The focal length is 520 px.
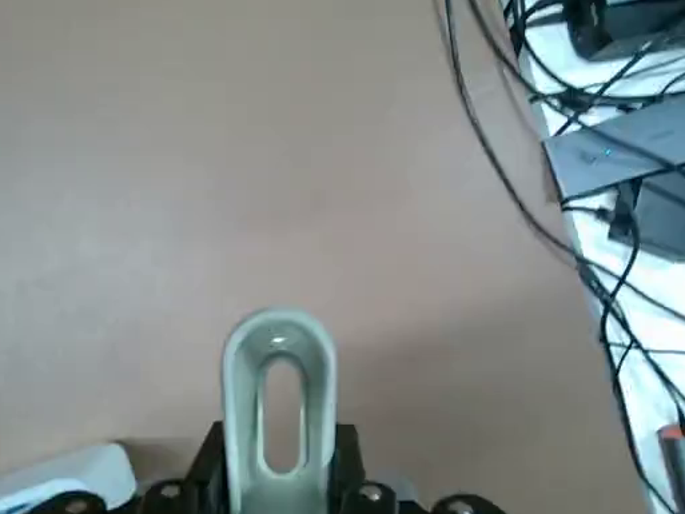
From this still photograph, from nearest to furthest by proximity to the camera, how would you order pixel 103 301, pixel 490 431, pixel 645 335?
pixel 103 301
pixel 490 431
pixel 645 335

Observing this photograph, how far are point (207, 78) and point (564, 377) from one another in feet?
1.469

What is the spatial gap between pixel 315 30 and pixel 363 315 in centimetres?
27.5

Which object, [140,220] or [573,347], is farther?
[573,347]

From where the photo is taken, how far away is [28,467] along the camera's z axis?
0.408 metres

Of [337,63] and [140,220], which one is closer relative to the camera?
[140,220]

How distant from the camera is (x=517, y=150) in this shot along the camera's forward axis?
0.531m

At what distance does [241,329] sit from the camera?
0.130 m

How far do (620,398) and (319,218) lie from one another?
1.165 ft

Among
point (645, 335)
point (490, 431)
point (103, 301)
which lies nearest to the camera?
point (103, 301)

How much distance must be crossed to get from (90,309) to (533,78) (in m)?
0.483

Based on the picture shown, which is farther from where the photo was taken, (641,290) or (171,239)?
(641,290)

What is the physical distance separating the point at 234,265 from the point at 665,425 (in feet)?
1.523

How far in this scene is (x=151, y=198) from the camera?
457 mm

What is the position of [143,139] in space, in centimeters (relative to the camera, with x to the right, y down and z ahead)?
(-17.9, -10.5, 46.0)

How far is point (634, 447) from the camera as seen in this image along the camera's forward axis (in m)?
0.531

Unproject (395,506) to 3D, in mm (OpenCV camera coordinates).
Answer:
(11, 50, 102)

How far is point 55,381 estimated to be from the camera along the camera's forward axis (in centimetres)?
42.6

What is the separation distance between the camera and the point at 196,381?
1.477 feet

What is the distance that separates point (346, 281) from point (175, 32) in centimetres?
27.7

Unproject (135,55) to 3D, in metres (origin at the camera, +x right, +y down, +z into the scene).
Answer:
(-0.187, -0.183, 0.466)

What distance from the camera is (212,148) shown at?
0.472 meters

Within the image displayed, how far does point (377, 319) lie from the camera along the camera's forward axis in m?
0.488
